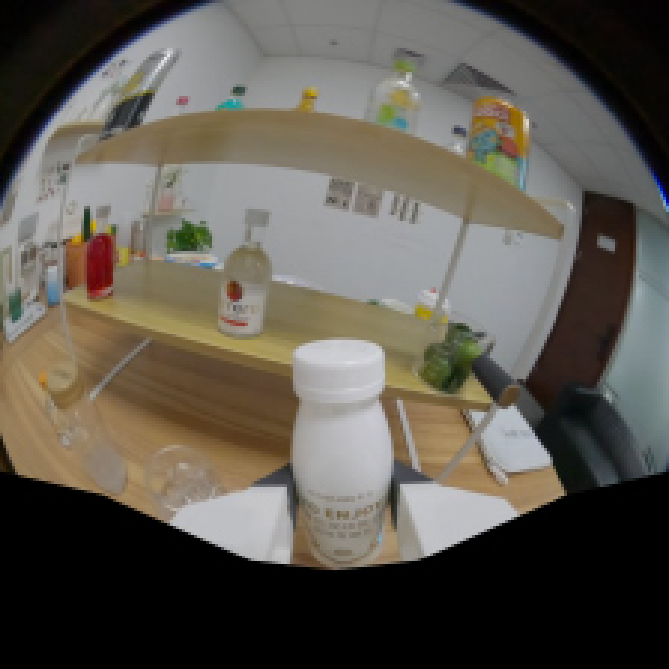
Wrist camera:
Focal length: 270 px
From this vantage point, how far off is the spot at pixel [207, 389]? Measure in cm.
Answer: 35.0 centimeters
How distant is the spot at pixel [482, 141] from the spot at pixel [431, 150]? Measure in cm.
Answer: 6.5 centimeters
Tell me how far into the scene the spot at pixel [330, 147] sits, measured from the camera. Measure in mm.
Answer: 163 millimeters
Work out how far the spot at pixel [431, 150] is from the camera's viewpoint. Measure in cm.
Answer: 11.7 centimeters
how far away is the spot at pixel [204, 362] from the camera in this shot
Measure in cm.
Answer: 40.2 centimeters
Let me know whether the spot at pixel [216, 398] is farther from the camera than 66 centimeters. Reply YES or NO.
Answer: NO
